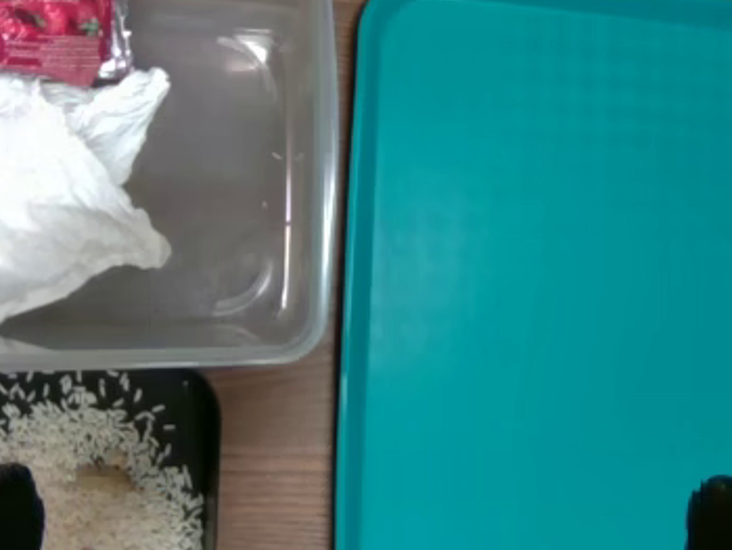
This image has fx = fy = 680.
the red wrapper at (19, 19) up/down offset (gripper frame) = 3.5 centimetres up
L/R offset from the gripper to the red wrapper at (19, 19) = 16.5 centimetres left
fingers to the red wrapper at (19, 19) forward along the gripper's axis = 26.8 centimetres
